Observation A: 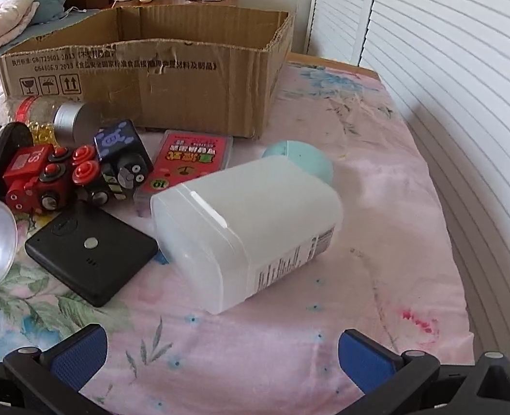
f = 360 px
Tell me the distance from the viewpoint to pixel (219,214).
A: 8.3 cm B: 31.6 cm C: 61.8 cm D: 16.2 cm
D
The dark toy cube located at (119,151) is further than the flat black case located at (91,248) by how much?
3.0 cm
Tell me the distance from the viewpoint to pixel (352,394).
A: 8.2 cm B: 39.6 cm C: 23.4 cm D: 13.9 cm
D
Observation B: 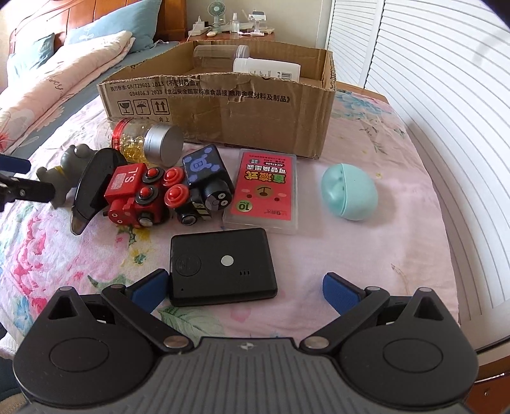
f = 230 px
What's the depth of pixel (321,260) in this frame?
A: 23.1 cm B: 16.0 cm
B
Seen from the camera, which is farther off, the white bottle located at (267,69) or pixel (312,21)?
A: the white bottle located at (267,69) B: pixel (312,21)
B
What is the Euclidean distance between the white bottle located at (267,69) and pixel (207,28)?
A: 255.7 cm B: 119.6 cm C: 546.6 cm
B
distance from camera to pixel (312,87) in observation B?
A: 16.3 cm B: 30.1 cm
A
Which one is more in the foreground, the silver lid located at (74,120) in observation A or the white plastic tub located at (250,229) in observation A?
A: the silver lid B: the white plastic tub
B
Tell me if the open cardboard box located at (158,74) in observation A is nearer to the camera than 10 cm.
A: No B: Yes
A
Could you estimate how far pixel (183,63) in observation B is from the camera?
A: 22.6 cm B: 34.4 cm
B
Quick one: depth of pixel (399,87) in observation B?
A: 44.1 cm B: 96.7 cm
A
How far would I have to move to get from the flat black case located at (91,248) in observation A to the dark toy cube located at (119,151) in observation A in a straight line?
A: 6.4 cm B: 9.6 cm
A
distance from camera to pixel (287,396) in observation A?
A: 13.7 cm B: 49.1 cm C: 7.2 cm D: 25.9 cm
A
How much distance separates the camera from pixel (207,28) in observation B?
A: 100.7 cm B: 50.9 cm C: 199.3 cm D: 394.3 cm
A
